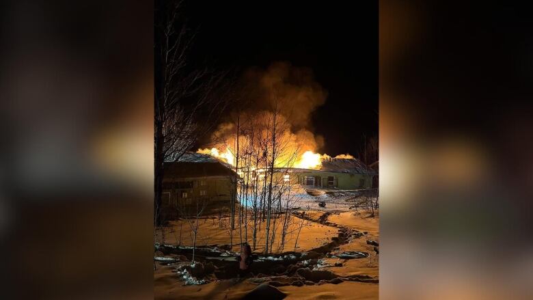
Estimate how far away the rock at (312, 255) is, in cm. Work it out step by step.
Endpoints: (305, 255), (321, 255)
True size: about 32.9 cm
Apparent size = 321 - 305 = 16 px
Focal length: about 360 px
Depth = focal length * true size / apparent size = 360 * 32.9 / 16 = 740.2 cm
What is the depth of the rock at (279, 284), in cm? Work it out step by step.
Endpoints: (268, 283), (289, 285)
True size: about 33.8 cm
Apparent size = sqrt((289 - 268)^2 + (285 - 283)^2) = 21 px
Depth = focal length * true size / apparent size = 360 * 33.8 / 21 = 579.4 cm
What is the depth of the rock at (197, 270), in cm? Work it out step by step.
Endpoints: (187, 269), (205, 269)
True size: about 32.2 cm
Apparent size = 205 - 187 = 18 px
Depth = focal length * true size / apparent size = 360 * 32.2 / 18 = 644.0 cm
